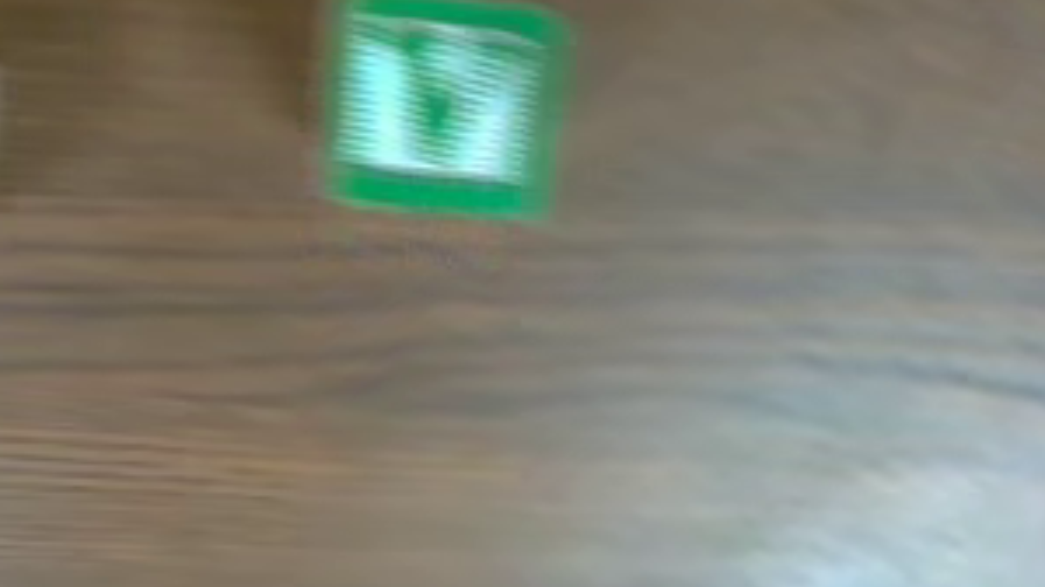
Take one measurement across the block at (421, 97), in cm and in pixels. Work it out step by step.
Real span ≈ 3.3 cm
Edge pixels: (324, 88), (560, 112)
Span in pixels = √((560 − 324)² + (112 − 88)²) = 237 px
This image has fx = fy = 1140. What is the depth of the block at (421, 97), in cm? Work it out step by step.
Depth = focal length × real span ÷ span in pixels = 1140 × 3.3 ÷ 237 = 15.9 cm
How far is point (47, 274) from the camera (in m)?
0.186
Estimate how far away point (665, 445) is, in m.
0.215
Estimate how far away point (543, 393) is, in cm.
20.7
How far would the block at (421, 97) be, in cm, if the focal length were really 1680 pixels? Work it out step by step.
Depth = focal length × real span ÷ span in pixels = 1680 × 3.3 ÷ 237 = 23.4 cm
